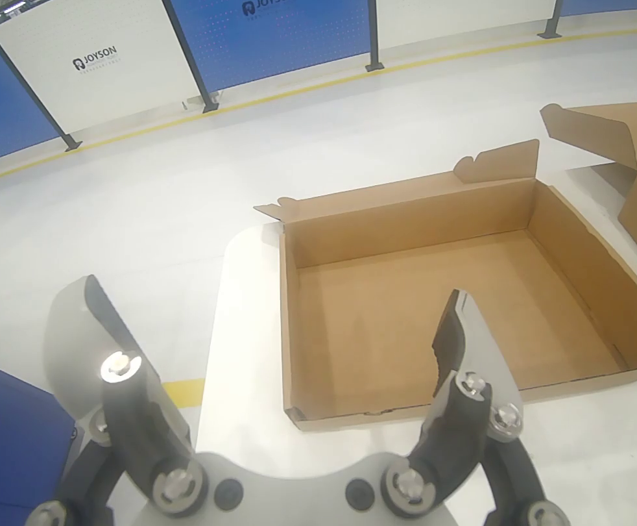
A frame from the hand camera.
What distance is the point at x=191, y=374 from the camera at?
116.8 cm
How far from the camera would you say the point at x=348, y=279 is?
39.9 cm
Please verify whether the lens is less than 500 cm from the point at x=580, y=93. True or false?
true
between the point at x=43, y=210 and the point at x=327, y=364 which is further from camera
the point at x=43, y=210
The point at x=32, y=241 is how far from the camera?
196.7 cm
